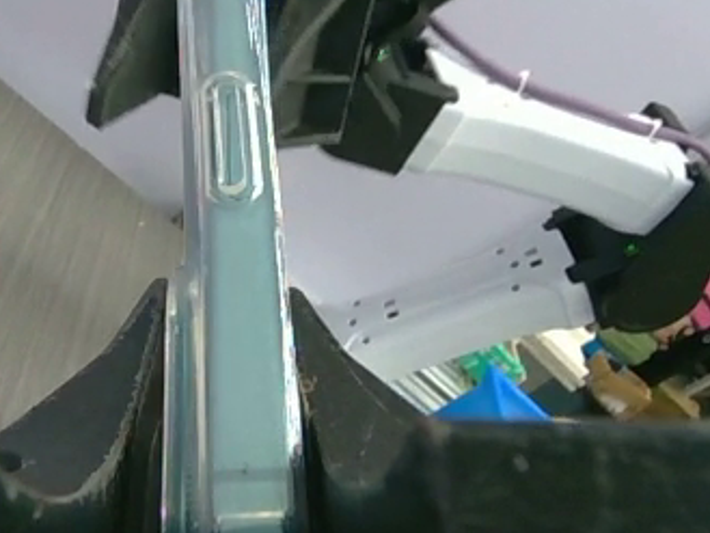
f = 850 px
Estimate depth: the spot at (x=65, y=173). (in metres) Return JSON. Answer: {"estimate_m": 0.747}
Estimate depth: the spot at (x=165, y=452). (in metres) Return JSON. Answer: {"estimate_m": 0.086}
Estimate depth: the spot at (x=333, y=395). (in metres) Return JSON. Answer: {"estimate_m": 0.094}
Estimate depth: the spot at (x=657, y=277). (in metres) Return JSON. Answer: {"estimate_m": 0.553}
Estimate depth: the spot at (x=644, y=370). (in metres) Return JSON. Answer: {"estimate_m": 4.404}
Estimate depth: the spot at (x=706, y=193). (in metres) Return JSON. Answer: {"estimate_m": 0.515}
